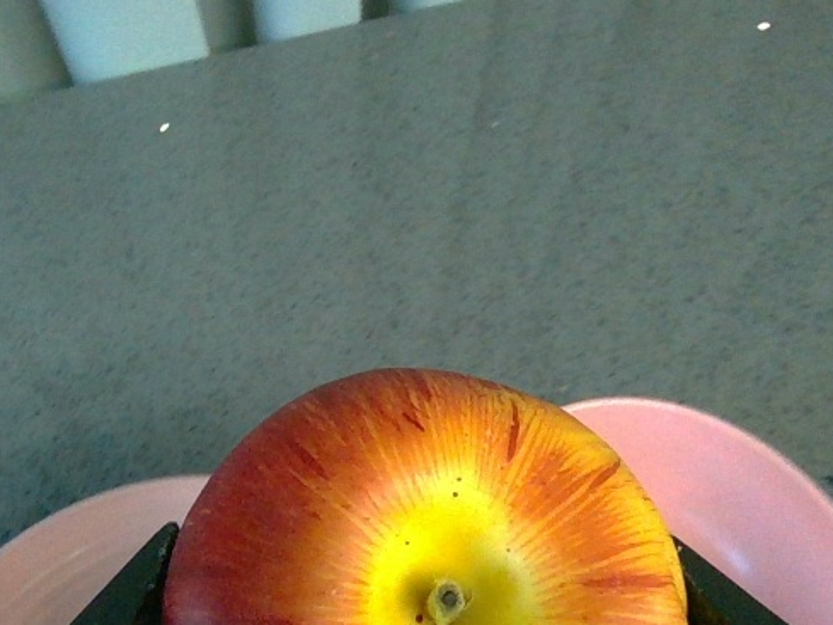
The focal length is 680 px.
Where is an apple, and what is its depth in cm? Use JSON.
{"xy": [426, 593], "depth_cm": 7.7}
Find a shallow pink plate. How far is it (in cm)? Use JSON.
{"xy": [752, 513], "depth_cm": 23.3}
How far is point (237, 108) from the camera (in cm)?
41.6
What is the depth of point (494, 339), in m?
0.32
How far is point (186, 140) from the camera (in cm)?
40.1
